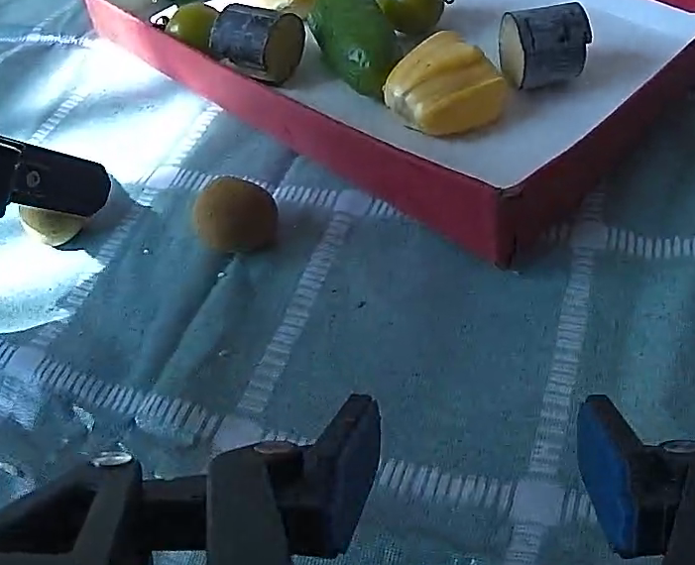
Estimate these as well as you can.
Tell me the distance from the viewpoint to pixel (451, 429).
8.4 inches
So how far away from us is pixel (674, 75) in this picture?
10.6 inches
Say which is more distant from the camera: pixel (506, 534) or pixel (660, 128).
Pixel (660, 128)
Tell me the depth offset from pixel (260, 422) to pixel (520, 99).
3.3 inches
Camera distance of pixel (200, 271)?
10.7 inches
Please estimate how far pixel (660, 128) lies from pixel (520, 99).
2.5 inches
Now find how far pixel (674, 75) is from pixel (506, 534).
7.7 inches
